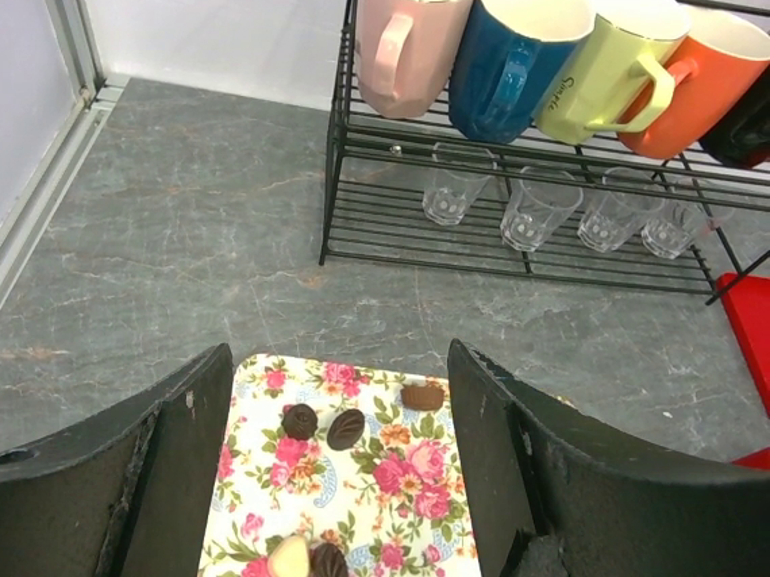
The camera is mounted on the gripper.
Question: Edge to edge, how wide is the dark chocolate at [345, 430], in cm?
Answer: 2.7cm

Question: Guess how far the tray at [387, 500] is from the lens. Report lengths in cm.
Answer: About 40.0cm.

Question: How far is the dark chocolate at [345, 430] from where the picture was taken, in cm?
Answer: Maybe 41.8cm.

